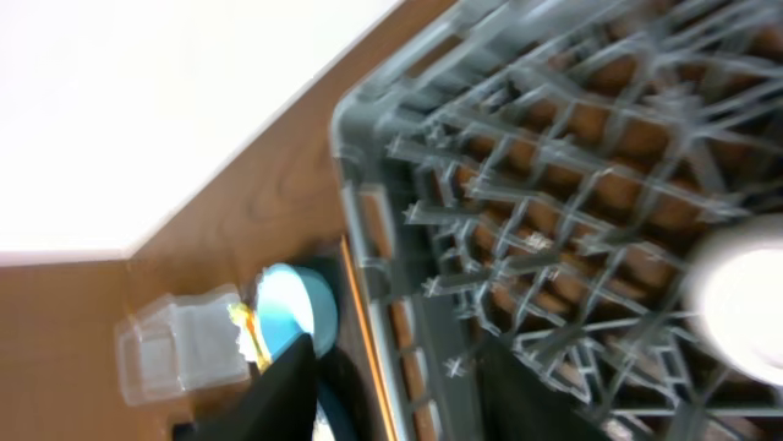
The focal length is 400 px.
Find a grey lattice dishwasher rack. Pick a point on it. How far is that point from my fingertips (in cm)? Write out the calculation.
Where the fingertips would meet: at (387, 364), depth: about 9.5 cm
Grey lattice dishwasher rack: at (515, 80), depth: about 31.1 cm
Forward = object depth - fingertip depth = 31.1 - 9.5 = 21.6 cm
Right of the fingertips: about 10.1 cm
Down from the fingertips: about -14.3 cm
Straight-line distance = sqrt(forward^2 + right^2 + down^2) = sqrt(21.6^2 + 10.1^2 + (-14.3)^2) = 27.8 cm
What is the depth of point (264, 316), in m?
0.512
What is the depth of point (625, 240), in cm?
25.2
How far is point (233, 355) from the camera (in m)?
0.631
